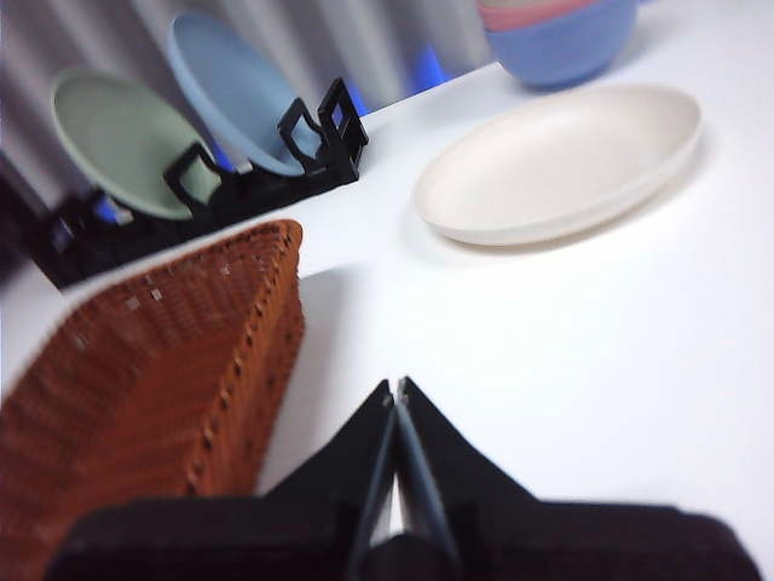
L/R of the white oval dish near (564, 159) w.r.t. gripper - right
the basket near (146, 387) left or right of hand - left
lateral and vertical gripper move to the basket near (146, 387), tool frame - left: 17.9 centimetres / down: 13.6 centimetres
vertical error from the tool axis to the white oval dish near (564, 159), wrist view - up: 1.3 centimetres
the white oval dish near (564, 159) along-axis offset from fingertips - 32.1 centimetres
